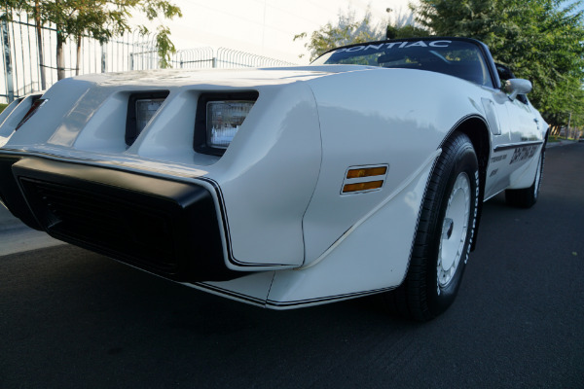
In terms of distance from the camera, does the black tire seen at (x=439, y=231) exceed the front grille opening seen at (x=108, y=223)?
Yep
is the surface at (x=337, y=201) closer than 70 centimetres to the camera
Nope
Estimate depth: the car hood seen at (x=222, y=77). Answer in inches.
About 67.4 inches
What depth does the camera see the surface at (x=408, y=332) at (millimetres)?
About 1970 millimetres
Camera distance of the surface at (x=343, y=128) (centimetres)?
About 154.9 centimetres
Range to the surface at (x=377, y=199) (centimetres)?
About 166.0 centimetres
